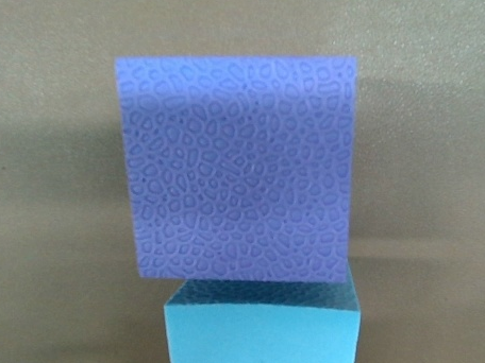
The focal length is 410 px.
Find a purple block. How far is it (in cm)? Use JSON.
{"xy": [239, 141], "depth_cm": 10.0}
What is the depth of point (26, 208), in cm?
17.6
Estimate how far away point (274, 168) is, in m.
0.101
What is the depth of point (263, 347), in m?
0.125
